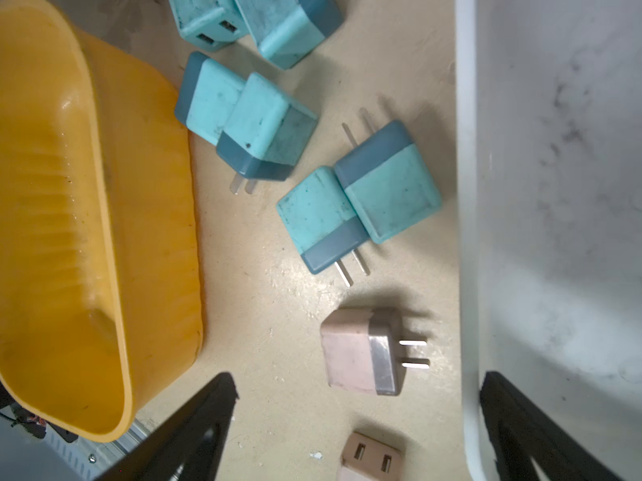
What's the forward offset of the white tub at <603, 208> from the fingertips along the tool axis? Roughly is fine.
6 cm.
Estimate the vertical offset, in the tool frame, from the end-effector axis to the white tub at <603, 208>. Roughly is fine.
4 cm up.
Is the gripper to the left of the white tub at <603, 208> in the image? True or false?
True.
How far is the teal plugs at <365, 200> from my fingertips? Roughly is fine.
8 cm.
